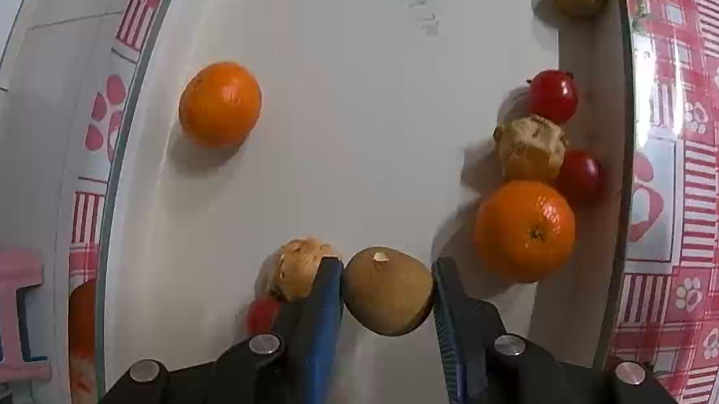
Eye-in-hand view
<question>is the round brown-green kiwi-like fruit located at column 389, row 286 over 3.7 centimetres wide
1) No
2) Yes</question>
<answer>1</answer>
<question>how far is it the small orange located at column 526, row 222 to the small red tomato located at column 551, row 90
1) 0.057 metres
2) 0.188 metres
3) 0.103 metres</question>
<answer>1</answer>
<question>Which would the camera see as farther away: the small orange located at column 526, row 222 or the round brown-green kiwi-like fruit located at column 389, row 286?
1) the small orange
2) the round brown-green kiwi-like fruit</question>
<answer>1</answer>
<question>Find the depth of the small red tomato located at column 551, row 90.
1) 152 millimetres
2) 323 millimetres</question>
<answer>1</answer>
